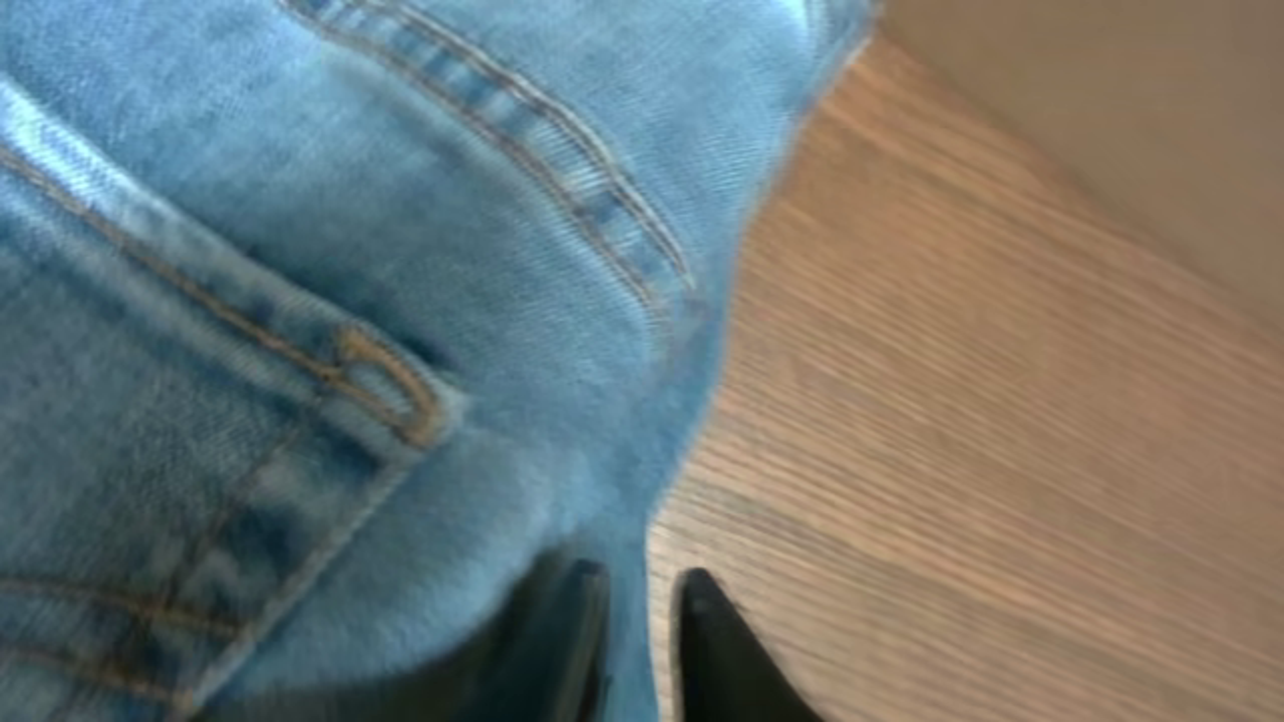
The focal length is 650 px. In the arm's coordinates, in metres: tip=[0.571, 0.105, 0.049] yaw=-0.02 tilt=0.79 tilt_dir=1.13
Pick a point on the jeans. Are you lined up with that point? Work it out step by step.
Jeans: at (376, 211)
Going straight down, the gripper lands at: (548, 571)
Error right in the picture ≈ -0.042 m
Error up in the picture ≈ 0.074 m
Picture right, in the arm's axes = (cos(yaw), sin(yaw)) = (cos(-0.02), sin(-0.02)) = (1.000, -0.020)
Picture up, in the arm's axes = (-sin(yaw), cos(yaw)) = (0.020, 1.000)
Move = error right × picture right + error up × picture up = -0.042 × (1.000, -0.020) + 0.074 × (0.020, 1.000) = (-0.041, 0.075) m
New position = tip + move = (0.571, 0.105) + (-0.041, 0.075) = (0.530, 0.180) m
Distance to move = √((-0.041)² + 0.075²) = 0.085 m
Lined up (within 0.02 m)? 0.085 ≥ 0.02, so no
